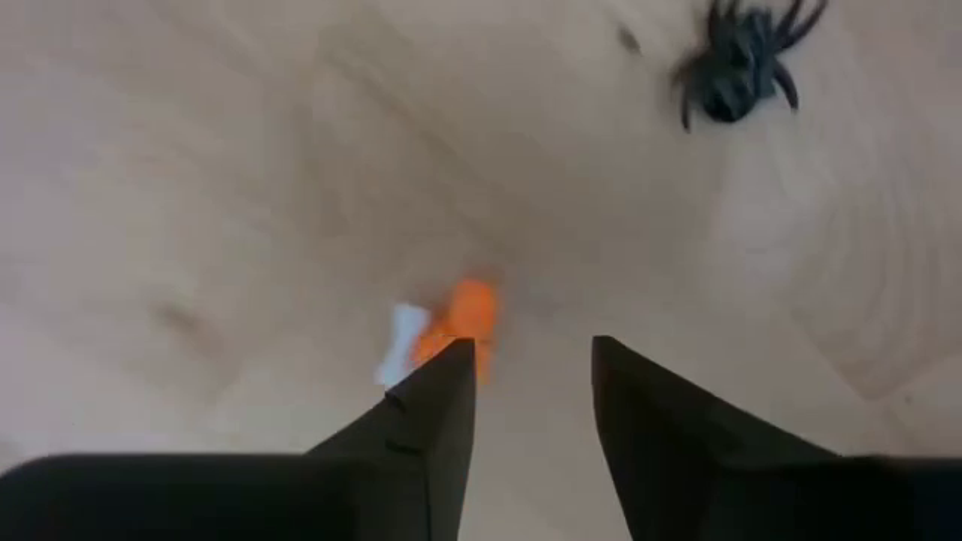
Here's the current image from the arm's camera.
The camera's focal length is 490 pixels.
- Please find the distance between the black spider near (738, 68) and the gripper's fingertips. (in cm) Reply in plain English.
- approx 8.1 cm
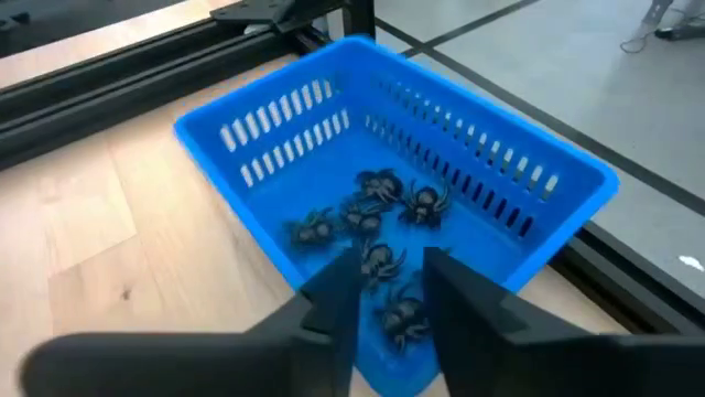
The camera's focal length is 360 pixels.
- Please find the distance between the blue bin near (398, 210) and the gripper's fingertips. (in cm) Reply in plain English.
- approx 8.6 cm
